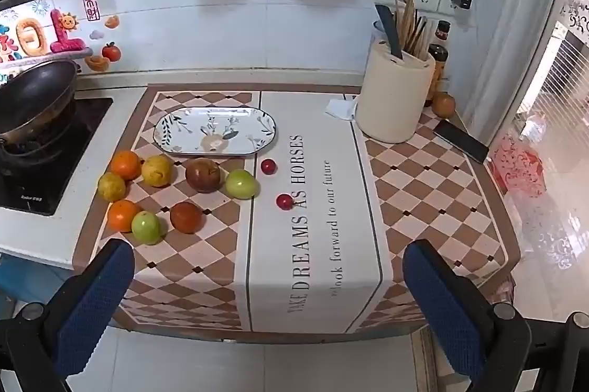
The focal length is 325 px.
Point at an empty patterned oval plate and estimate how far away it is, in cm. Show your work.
Location: (166, 131)
Endpoints: (154, 131), (276, 131)
Span in the image = 276 - 154 = 122 px
True span ≈ 28.6 cm
Distance = focal length · true span / span in the image = 325 · 28.6 / 122 = 76.2 cm
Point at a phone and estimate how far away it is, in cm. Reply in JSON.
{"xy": [462, 142], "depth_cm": 72.3}
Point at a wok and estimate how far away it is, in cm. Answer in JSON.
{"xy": [27, 100], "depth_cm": 72.8}
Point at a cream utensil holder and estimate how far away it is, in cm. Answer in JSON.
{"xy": [396, 97], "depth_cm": 64.6}
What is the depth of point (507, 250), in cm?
50.6
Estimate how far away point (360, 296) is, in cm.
52.5
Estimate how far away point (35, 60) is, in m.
0.824
